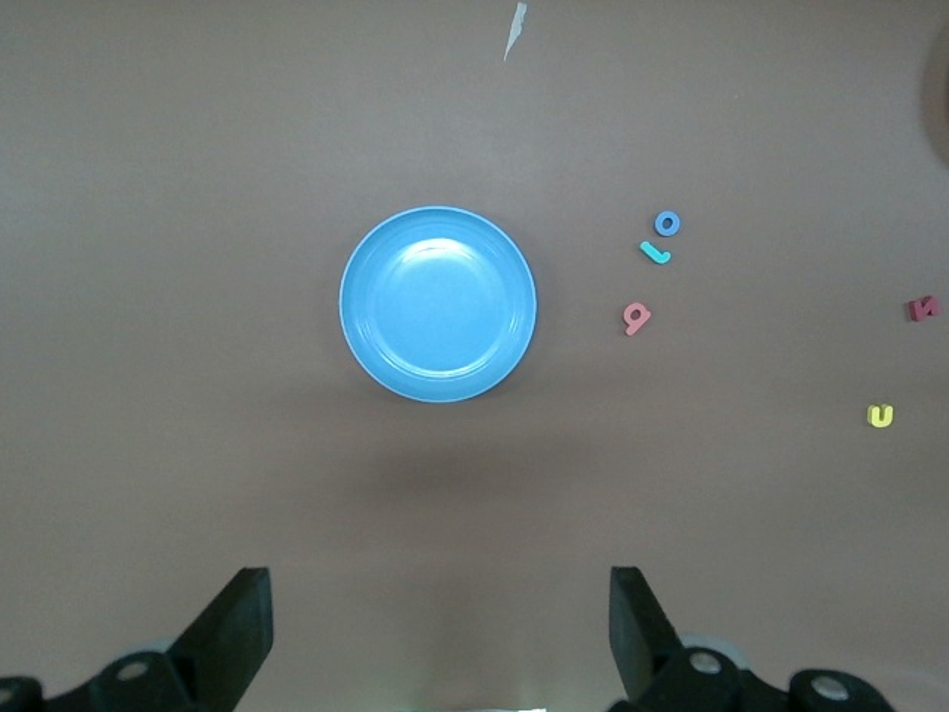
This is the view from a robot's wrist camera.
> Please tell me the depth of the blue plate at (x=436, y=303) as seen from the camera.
around 23.5 in
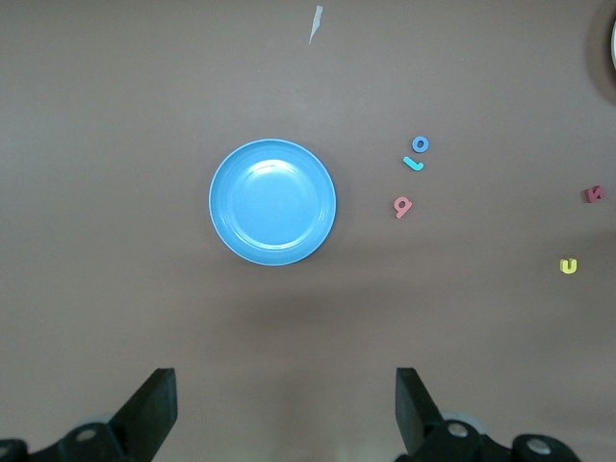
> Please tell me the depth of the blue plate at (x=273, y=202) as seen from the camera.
around 23.6 in
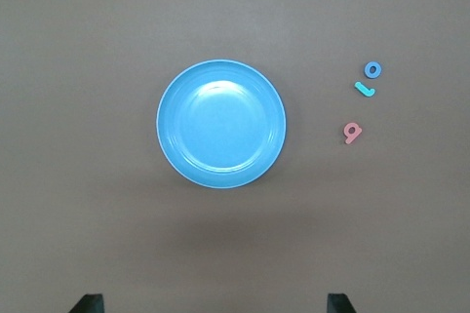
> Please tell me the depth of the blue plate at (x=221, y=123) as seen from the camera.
around 23.5 in
